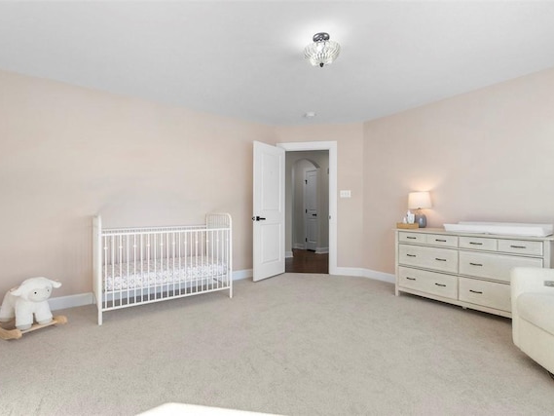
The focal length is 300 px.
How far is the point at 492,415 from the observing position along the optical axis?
146 centimetres

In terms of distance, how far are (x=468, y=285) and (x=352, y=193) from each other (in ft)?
6.32

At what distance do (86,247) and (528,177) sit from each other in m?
4.31

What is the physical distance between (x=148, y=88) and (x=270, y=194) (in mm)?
2014

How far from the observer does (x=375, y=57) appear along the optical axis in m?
2.43

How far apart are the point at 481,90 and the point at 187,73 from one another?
2.93 m

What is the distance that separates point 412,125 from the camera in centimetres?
375

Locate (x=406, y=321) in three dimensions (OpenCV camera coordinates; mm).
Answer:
(1135, 994, 2656)

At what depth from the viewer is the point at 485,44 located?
7.37 feet

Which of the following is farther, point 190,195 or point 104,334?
point 190,195

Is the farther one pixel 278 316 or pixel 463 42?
pixel 278 316

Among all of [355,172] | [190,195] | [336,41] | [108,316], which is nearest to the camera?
[336,41]

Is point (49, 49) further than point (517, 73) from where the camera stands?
No

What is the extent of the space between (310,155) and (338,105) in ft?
9.23

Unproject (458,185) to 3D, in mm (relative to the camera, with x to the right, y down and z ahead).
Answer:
(1973, -245, 3317)

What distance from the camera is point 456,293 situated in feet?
9.58

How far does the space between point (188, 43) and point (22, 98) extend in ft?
5.80

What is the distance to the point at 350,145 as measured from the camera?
14.3ft

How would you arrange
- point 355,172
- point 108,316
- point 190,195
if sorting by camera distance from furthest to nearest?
point 355,172 → point 190,195 → point 108,316

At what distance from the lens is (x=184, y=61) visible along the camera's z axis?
8.04 ft

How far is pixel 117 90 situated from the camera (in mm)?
3036

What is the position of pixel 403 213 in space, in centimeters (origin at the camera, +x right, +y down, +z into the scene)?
(162, 7, 388)

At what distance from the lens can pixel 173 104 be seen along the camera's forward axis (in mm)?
3512
